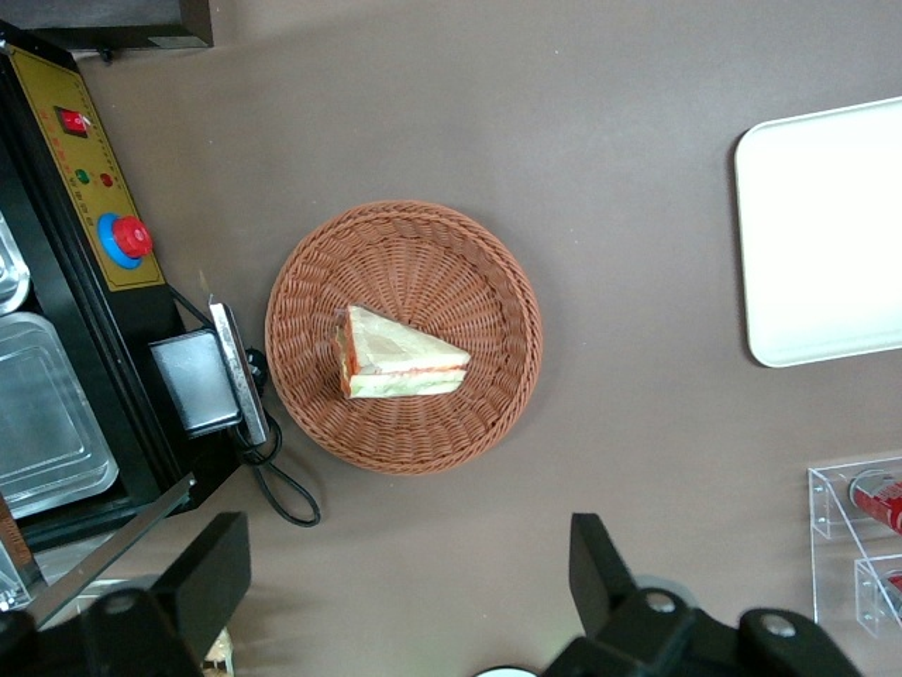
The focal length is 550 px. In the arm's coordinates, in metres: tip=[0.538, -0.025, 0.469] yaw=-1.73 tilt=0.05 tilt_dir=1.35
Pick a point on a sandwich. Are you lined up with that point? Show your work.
Sandwich: at (400, 358)
Going straight down, the gripper lands at: (460, 327)
Offset right in the picture ≈ -0.056 m
Offset up in the picture ≈ -0.020 m
Picture right, in the arm's axes = (cos(yaw), sin(yaw)) = (cos(-1.73), sin(-1.73)) = (-0.159, -0.987)
Picture up, in the arm's axes = (-sin(yaw), cos(yaw)) = (0.987, -0.159)
Move = offset right · picture right + offset up · picture up = -0.056 · (-0.159, -0.987) + (-0.020) · (0.987, -0.159) = (-0.011, 0.058) m
New position = tip + move = (0.538, -0.025) + (-0.011, 0.058) = (0.527, 0.033) m
Length of the move = √((-0.011)² + 0.058²) = 0.059 m
Lined up (within 0.02 m)? 0.059 ≥ 0.02, so no
